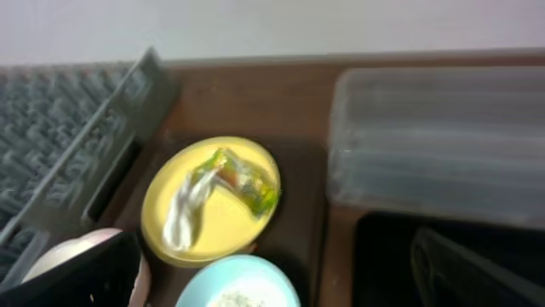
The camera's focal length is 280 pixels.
What's the length of the vector from the spot at pixel (15, 190) to the spot at pixel (64, 244)?
A: 102 inches
B: 22 inches
C: 10 inches
D: 47 inches
C
In this image, is the spot at pixel (15, 190) over 10 inches away from the camera?
A: No
B: Yes
B
Distance of the spot at pixel (312, 245) from the lens?
A: 12 inches
B: 7 inches
C: 23 inches
D: 41 inches
A
what depth is the spot at pixel (64, 244) at
A: 16 inches
B: 5 inches
C: 11 inches
D: 7 inches
C
The spot at pixel (202, 116): more than 37 inches from the lens or not?
A: Yes
B: No
B
I'm wondering how far the spot at pixel (116, 246) is from the spot at pixel (312, 245).
A: 10 inches
B: 7 inches
A
I'm checking: the spot at pixel (116, 246) further than 1.7 inches from the camera?
A: No
B: Yes
B
